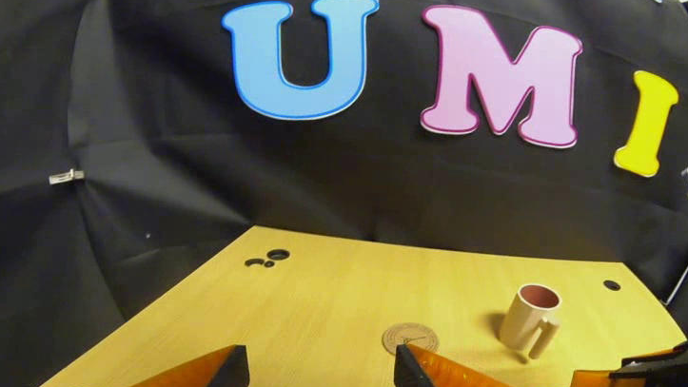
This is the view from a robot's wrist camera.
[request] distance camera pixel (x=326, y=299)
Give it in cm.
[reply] Somewhere near 51.0cm.
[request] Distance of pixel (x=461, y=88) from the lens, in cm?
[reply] I'd say 54.9cm.
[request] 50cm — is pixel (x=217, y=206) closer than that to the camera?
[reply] No.
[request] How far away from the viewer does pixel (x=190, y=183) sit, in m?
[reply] Its depth is about 0.708m.
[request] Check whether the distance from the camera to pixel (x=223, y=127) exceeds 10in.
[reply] Yes.
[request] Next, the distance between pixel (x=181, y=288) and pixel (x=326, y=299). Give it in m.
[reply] ~0.280m
